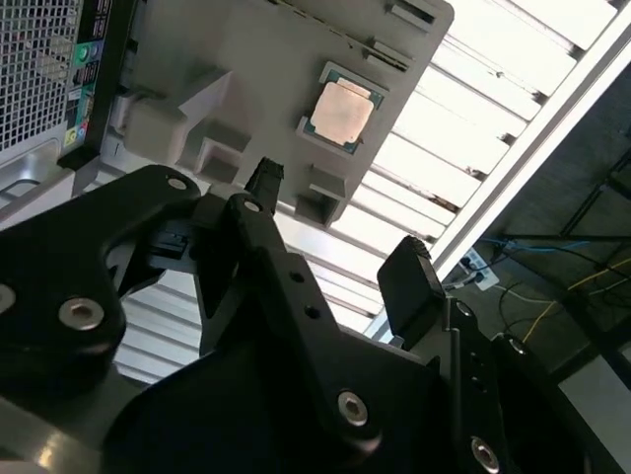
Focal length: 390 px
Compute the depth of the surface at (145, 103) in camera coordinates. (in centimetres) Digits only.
20.5
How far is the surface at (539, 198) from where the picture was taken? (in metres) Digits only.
1.252
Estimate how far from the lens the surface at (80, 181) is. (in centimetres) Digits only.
33.3
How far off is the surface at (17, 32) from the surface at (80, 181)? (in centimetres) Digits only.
14.4
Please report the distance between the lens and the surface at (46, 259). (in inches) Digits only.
2.6
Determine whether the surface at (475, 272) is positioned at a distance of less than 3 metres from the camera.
yes
